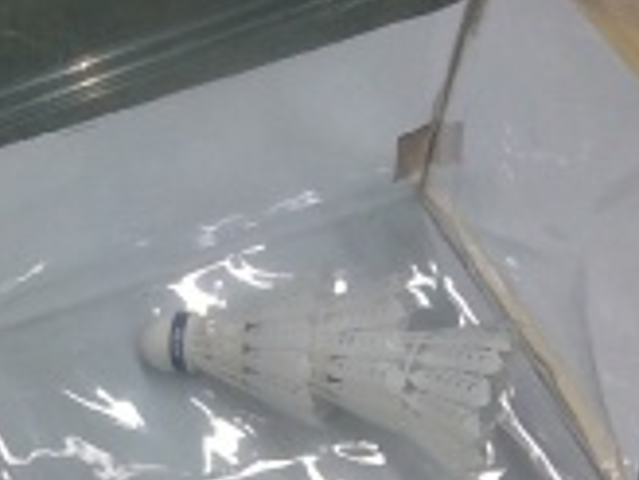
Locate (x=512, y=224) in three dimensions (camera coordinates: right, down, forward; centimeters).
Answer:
(8.6, -0.6, 40.7)

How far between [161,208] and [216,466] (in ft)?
0.426

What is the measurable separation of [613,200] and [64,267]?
10.05 inches

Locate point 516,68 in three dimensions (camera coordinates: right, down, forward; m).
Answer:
(0.097, -0.086, 0.461)

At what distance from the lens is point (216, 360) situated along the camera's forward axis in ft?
1.125

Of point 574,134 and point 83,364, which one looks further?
point 574,134

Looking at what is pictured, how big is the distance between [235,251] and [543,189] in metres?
0.147

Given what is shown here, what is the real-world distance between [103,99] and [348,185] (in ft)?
0.435

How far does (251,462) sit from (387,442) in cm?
5.6

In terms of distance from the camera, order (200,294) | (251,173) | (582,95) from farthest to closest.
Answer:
(582,95)
(251,173)
(200,294)

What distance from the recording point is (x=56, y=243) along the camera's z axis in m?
0.386

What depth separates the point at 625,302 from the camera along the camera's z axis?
389mm

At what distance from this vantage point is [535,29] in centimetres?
47.7

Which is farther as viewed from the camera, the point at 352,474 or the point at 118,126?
the point at 118,126

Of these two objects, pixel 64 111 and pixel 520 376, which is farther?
pixel 64 111

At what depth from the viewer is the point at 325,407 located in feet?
1.128

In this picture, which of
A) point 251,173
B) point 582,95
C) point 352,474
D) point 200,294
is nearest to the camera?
point 352,474

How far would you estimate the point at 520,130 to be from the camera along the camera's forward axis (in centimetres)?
43.8

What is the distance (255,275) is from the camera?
15.12 inches

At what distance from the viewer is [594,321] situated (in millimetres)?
382

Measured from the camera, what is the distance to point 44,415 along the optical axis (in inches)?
13.33

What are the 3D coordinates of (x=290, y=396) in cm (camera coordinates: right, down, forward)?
(-1.2, 6.2, 33.3)
